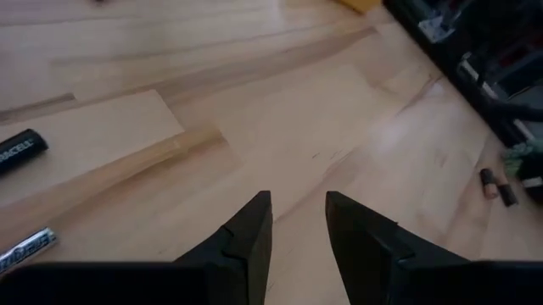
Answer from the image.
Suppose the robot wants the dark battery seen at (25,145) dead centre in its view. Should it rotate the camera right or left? left
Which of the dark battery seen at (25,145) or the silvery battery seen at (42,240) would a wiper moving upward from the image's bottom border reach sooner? the silvery battery
